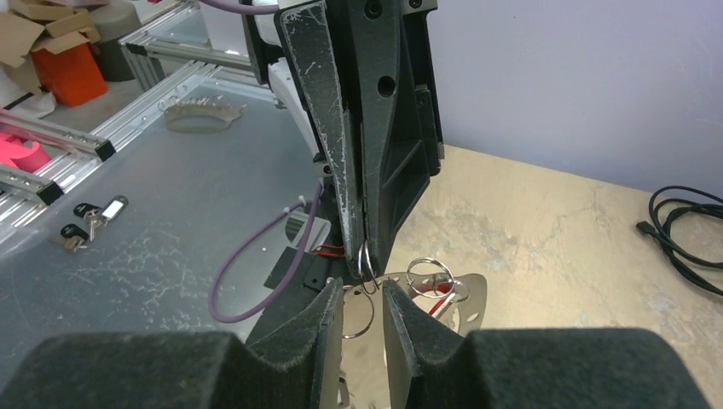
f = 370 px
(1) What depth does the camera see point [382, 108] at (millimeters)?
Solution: Approx. 163mm.
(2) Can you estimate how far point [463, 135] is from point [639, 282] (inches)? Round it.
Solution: Approx. 14in.
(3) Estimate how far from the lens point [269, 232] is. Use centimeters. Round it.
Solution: Approx. 53cm.
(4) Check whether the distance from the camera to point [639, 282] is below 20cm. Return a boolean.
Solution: False
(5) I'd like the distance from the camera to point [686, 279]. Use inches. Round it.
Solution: Approx. 19in.
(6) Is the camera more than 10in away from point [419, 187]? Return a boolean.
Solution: False
